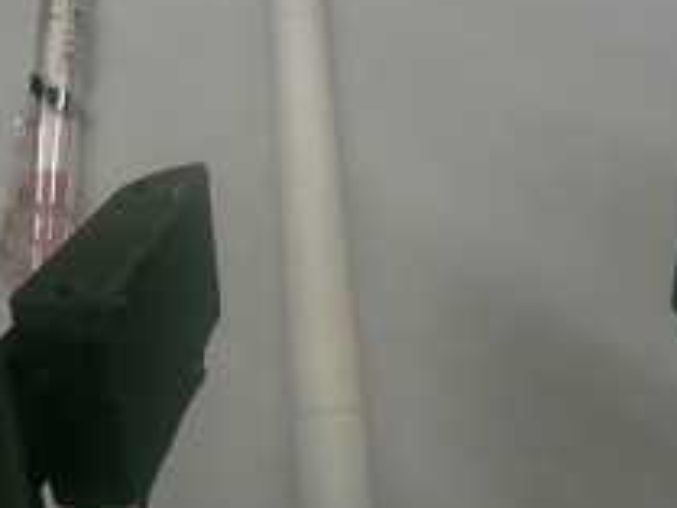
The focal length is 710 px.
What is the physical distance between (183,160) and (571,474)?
0.347ft

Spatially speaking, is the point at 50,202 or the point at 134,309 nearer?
the point at 134,309

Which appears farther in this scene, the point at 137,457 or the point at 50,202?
the point at 50,202

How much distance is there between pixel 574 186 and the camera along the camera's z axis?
14.4 cm

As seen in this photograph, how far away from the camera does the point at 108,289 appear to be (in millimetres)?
71

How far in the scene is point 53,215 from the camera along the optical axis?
155 mm

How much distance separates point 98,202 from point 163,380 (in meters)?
0.09

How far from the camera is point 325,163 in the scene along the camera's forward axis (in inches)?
5.83

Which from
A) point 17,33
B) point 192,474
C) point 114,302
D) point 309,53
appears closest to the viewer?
point 114,302

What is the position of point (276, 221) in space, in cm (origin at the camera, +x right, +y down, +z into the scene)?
(-1.3, -0.7, 15.4)

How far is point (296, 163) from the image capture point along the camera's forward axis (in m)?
0.15

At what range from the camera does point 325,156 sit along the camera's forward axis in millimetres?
149

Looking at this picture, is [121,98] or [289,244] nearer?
[289,244]

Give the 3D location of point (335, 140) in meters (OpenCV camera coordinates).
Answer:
(-0.001, -0.025, 0.153)

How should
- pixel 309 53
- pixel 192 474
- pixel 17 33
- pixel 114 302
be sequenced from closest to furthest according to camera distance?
pixel 114 302, pixel 192 474, pixel 309 53, pixel 17 33

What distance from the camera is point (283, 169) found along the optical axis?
0.15 metres

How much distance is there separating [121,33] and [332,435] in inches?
4.63

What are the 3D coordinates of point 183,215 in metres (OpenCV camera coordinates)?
(-0.019, -0.005, 0.089)

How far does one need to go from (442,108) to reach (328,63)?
30mm

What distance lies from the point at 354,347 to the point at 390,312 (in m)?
0.01

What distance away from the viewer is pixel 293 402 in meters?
0.13

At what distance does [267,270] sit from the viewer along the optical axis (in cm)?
15.0

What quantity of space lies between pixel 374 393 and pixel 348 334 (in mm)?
13
